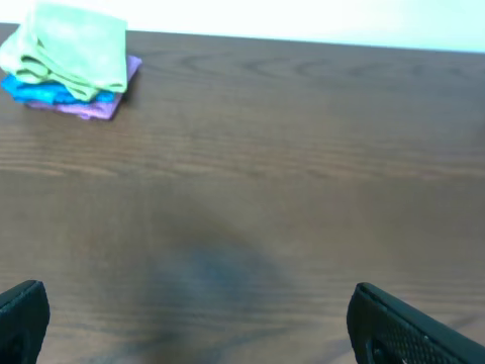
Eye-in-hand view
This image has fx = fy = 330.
the purple cloth at pixel (99,110) approach depth from fingertips ... 35.5 centimeters
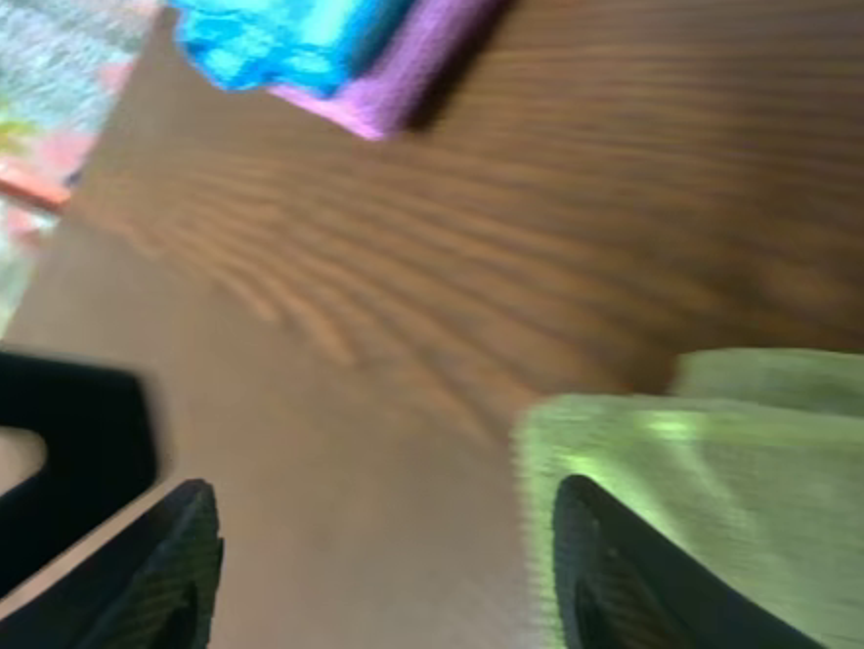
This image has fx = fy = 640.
the purple cloth at pixel (372,108) approach depth from fingertips ... 19.0 centimeters
